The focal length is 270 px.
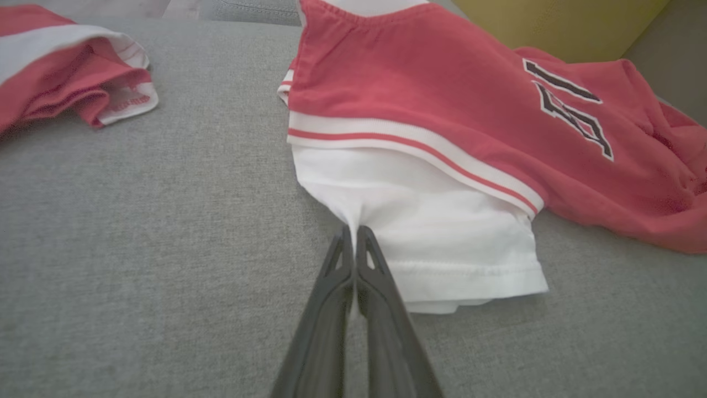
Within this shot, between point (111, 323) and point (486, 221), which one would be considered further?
point (486, 221)

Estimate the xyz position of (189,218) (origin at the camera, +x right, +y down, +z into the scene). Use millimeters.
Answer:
(-79, 3, 129)

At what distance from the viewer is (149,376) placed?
0.094 m

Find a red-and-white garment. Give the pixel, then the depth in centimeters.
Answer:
[71, 71], 14.7 centimeters

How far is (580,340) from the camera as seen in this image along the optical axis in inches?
5.39

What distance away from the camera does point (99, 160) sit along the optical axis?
0.138 metres

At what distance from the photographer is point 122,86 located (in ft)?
0.514

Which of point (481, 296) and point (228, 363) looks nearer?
point (228, 363)

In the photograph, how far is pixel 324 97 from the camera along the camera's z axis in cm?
14.7

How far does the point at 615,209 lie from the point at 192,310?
238 mm

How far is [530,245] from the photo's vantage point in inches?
5.51

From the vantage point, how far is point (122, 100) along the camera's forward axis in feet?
0.516

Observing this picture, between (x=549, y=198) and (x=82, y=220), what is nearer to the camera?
(x=82, y=220)

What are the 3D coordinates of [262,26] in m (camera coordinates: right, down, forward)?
(-0.098, -0.199, 0.286)

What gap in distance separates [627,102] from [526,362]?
24.0 centimetres

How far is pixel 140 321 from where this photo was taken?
4.04 inches

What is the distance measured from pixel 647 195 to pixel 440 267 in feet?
0.548

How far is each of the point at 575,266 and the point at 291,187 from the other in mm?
176
